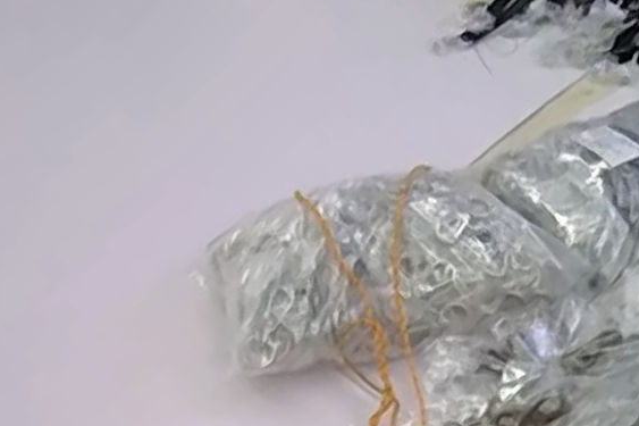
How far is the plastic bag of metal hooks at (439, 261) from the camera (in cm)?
56.6
